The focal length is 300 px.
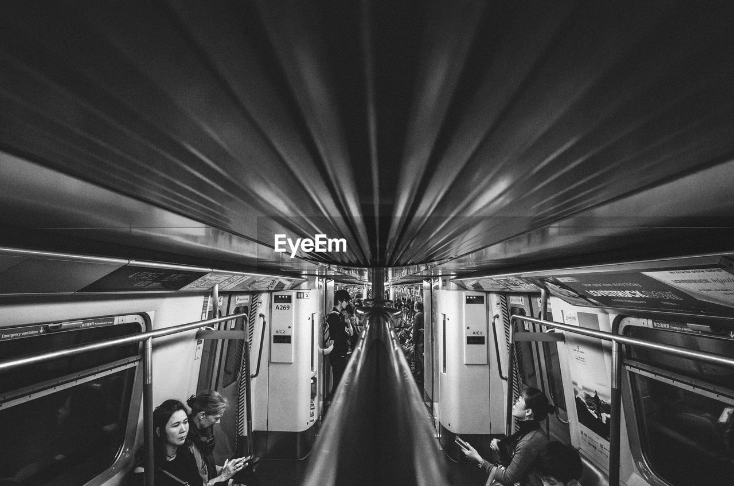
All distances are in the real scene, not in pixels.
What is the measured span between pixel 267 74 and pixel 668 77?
742 millimetres

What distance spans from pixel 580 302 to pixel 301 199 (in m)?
3.29

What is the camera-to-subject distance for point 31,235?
1.27m

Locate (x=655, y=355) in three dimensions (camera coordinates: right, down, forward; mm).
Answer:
(2539, 988, 2643)

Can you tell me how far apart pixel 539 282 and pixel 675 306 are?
1098mm

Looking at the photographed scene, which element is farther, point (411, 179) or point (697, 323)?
point (697, 323)

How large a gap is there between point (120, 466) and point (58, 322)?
5.07ft

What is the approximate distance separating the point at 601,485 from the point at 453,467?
2.26m

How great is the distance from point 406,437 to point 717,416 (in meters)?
4.96

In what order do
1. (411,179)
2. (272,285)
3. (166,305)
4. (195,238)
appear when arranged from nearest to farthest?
(411,179)
(195,238)
(166,305)
(272,285)

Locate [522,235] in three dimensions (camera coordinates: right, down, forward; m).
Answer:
(0.95, -0.04, 1.83)

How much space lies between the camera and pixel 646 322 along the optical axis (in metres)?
2.66

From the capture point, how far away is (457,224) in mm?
1827

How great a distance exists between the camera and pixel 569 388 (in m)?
3.97

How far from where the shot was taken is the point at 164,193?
116cm

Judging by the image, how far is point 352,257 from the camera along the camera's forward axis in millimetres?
3264

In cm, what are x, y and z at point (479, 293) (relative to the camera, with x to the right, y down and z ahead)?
(202, 90, 537)

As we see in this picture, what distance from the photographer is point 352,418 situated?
682cm

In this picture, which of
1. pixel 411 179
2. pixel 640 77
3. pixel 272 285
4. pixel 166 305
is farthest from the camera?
pixel 272 285

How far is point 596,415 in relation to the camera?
11.5ft

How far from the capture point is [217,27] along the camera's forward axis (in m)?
0.46

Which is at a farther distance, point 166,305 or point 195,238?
point 166,305
